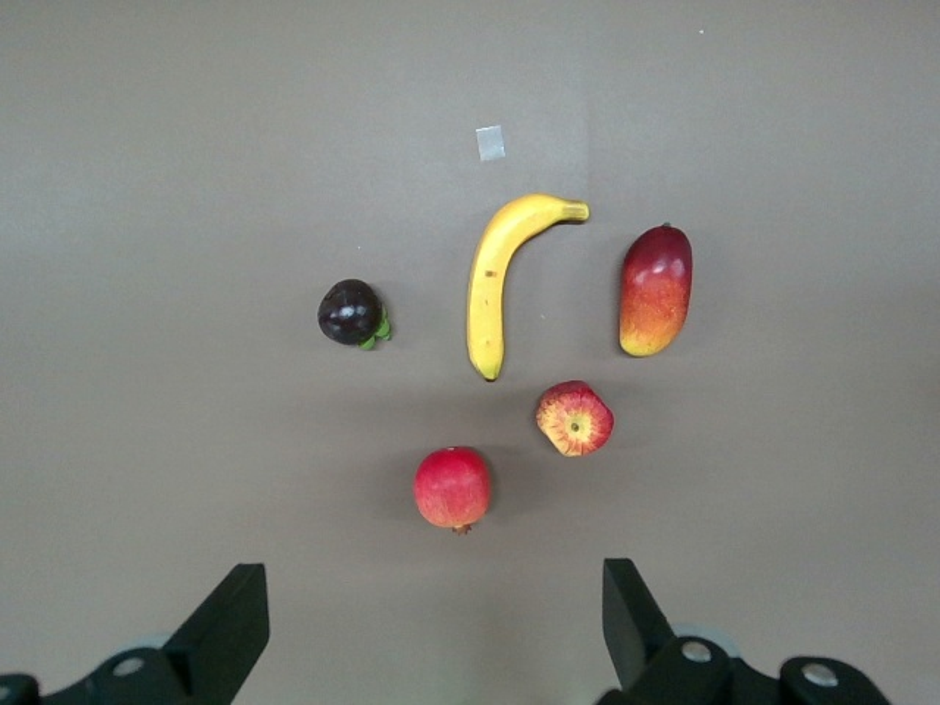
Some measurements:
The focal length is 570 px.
Pointing the fingers straight at the banana calls for a shift of 6.1 cm right and 16.2 cm up.
Pointing the fingers straight at the red-yellow mango-like fruit at <657, 263> calls for a shift of 17.1 cm right and 11.6 cm up.
Pointing the fingers straight at the dark purple fruit at <350, 315> calls for a shift of 10.4 cm left and 7.1 cm up.
Horizontally, the apple at <573, 414> is offset from the gripper to the right.
